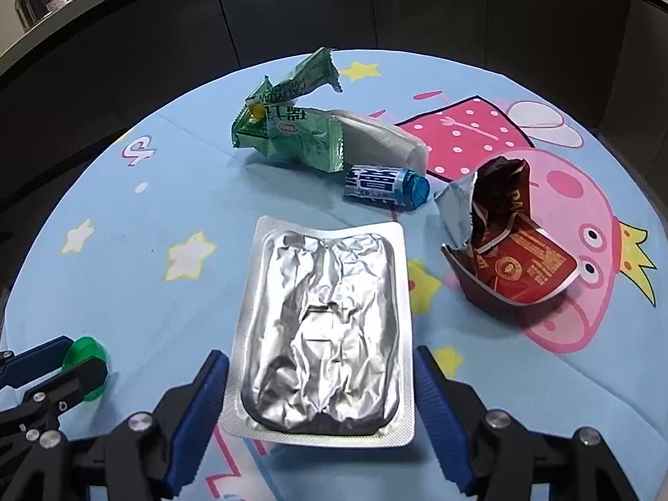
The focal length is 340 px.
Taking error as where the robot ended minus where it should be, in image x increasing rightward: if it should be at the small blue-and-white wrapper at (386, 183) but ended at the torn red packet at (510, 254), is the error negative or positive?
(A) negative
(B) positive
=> B
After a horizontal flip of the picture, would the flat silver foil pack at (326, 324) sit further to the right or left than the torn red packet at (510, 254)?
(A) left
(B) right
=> B
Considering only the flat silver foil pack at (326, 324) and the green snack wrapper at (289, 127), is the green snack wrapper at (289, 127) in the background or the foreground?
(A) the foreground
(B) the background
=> B
